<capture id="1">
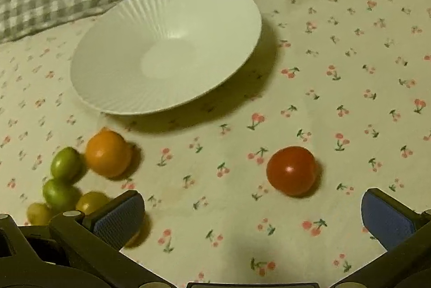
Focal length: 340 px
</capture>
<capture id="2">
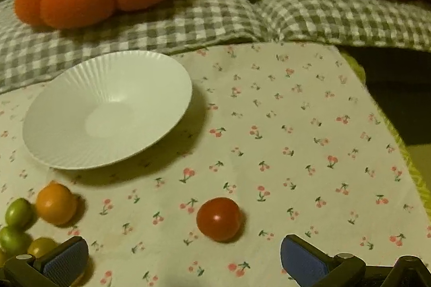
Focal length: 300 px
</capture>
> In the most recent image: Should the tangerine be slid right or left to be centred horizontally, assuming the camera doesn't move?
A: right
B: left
A: right
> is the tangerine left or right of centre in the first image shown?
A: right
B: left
B: left
